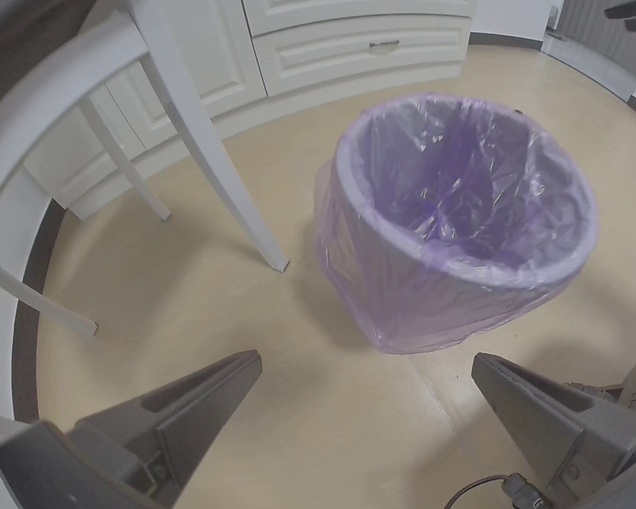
What's the distance between the spot at (568, 175) and the spot at (544, 367)? (Unit: inches)
=> About 11.9 inches apart.
Tell me how far into the scene the spot at (414, 429) sits, measured from the camera. (Unit: inches)
=> The depth is 10.0 inches.
Is the spot at (299, 438) located more distant from the camera compared to the spot at (568, 175)?
=> Yep.
What's the z-distance of the spot at (544, 367) from the camera? (Unit: inches)
=> Somewhere near 9.2 inches.
